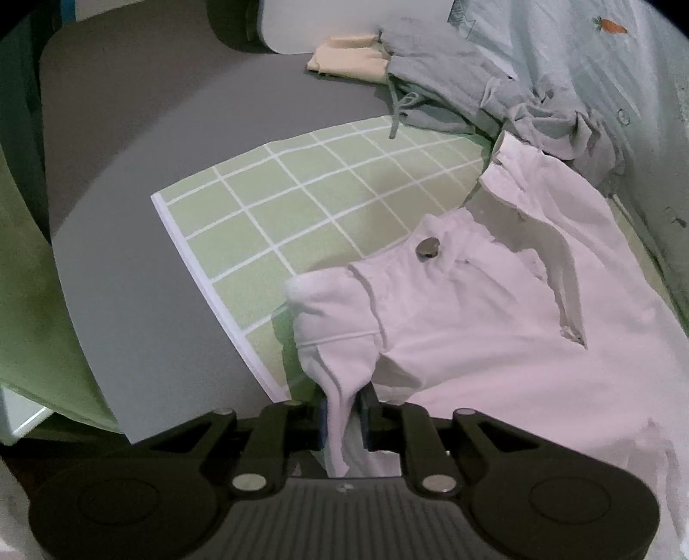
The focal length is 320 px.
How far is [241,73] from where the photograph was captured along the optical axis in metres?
0.283

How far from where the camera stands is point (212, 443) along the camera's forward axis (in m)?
0.074

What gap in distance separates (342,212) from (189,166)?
0.127 metres

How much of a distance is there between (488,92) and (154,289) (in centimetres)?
39.5

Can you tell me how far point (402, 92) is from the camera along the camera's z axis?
0.302 meters

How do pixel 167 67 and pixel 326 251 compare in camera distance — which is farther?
pixel 167 67

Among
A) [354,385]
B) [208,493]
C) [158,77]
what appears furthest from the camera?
[158,77]

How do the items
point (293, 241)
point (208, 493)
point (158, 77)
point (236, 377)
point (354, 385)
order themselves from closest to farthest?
point (208, 493), point (354, 385), point (236, 377), point (293, 241), point (158, 77)

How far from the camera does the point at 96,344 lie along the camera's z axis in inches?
5.96

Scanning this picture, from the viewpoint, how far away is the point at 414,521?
0.160 ft

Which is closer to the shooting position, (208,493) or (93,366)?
(208,493)

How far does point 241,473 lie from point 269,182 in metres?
0.207

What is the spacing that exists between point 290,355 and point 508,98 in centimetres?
38.1

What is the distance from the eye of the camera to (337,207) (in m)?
0.222

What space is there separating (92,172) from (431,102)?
0.353m

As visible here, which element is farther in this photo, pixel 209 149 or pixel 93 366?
pixel 209 149

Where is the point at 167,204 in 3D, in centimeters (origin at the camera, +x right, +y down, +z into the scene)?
(-12.3, -7.6, 19.6)

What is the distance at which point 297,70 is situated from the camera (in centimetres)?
30.3

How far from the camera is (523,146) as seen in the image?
0.827 feet

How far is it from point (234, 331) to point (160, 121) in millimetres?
229

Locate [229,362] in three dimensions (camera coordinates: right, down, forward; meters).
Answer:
(-0.060, 0.027, 0.166)

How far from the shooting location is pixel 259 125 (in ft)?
0.807

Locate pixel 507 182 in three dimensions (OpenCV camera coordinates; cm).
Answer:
(14.3, -11.1, 23.2)
